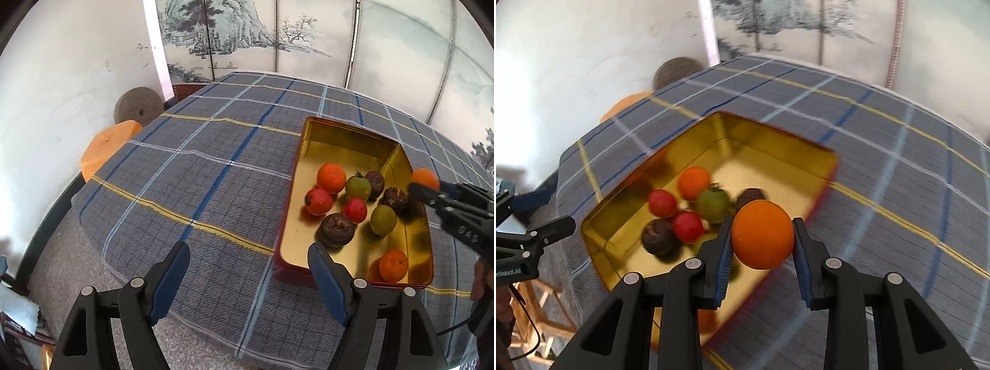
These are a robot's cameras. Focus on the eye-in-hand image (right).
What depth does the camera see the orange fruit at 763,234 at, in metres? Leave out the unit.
0.097
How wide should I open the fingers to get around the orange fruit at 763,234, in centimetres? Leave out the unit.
3.1
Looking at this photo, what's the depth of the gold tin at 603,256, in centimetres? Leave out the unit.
16.7
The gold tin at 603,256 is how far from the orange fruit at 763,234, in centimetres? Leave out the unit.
19.9
